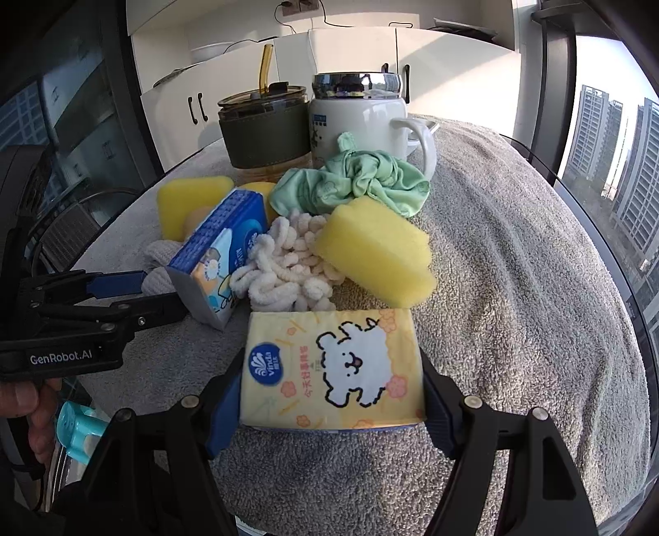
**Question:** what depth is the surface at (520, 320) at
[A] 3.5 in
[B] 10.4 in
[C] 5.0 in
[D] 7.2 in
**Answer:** [C]

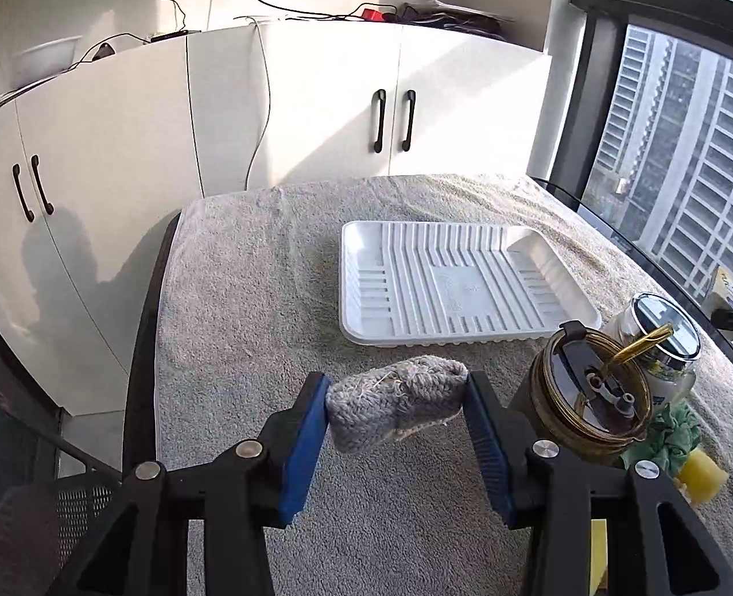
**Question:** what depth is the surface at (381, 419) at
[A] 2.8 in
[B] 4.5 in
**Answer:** [B]

